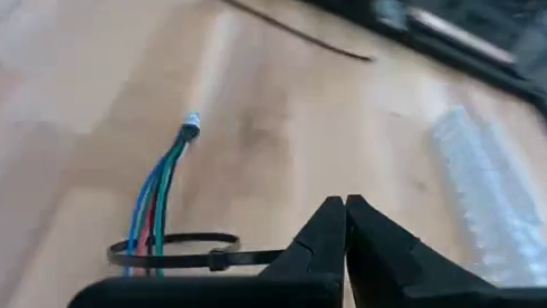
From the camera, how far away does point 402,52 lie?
1.630ft

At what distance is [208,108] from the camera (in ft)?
0.952

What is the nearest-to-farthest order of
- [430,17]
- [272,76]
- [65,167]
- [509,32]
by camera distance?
1. [65,167]
2. [272,76]
3. [430,17]
4. [509,32]

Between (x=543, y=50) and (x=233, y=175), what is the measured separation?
12.090ft

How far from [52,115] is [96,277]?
0.358 ft

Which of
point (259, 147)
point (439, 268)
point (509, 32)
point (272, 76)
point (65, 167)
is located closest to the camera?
point (439, 268)

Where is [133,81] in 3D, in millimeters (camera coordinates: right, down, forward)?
(-104, -55, 279)

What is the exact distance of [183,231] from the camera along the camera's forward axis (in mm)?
220

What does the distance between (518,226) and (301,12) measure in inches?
13.36

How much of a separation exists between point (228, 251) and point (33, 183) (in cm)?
11.1

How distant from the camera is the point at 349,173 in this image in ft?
1.000

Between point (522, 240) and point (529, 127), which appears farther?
point (529, 127)

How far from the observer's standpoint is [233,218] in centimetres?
23.7

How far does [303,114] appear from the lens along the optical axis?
0.330m

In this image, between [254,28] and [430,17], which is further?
[430,17]

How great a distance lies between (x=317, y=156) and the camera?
0.993ft

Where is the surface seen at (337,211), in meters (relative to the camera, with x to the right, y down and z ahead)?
(0.016, 0.015, 0.091)

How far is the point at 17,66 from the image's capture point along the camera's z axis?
0.819 ft

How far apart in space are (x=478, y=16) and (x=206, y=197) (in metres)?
3.361

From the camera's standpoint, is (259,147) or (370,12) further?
(370,12)

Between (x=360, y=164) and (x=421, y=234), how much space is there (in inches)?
3.08

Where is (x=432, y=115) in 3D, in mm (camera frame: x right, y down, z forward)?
(194, -47, 422)

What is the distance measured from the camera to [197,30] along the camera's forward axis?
34.7cm
